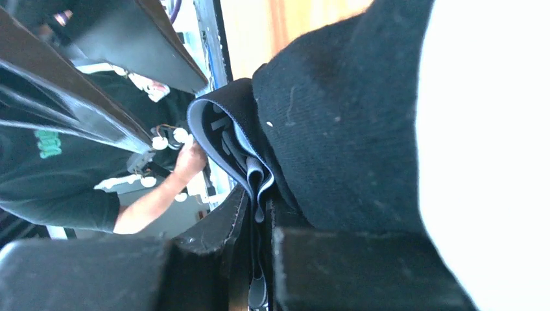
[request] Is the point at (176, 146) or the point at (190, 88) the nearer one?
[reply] The point at (190, 88)
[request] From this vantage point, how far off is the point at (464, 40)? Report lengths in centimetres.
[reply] 4.3 cm
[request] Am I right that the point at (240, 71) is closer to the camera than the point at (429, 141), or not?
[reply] No
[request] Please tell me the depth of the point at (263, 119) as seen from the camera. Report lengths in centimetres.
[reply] 9.5 cm
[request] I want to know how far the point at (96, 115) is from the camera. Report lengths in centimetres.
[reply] 12.2 cm
